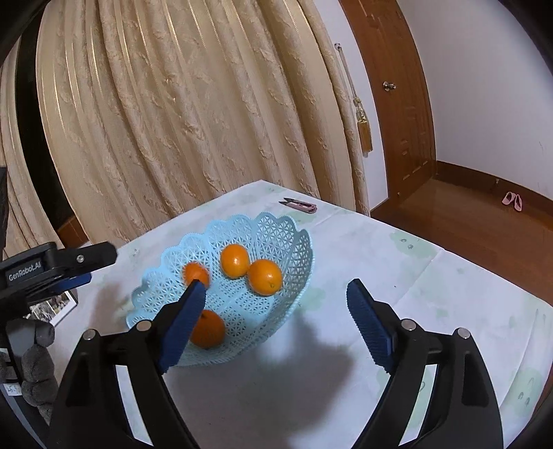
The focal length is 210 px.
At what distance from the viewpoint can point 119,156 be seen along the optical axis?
55.8 cm

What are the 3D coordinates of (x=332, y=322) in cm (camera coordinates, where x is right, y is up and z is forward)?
(5.2, -8.6, 17.2)

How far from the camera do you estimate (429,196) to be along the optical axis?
151.8 centimetres

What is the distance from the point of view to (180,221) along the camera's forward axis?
1.592ft

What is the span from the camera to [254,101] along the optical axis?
0.66m

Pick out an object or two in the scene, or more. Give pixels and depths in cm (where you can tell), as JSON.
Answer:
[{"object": "framed photograph", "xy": [55, 305]}, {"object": "brown wooden door", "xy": [401, 103], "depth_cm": 119.2}, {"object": "cream embossed curtain", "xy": [194, 103]}, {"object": "gold tassel", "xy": [364, 131], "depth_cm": 103.7}]

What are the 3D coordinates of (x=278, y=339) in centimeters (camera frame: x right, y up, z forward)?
(0.4, -10.2, 17.4)

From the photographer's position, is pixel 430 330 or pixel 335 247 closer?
pixel 430 330

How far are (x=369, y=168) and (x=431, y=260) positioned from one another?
1175mm

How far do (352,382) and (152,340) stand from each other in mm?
138

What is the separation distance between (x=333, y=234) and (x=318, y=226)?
34 mm

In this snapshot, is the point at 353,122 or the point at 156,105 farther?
the point at 353,122

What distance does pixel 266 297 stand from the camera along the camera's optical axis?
0.22m

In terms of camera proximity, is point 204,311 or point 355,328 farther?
point 204,311

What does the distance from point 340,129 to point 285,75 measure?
32.9 cm

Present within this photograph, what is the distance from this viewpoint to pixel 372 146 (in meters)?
1.09

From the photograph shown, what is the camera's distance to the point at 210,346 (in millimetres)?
173

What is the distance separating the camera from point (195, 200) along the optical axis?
0.77 m
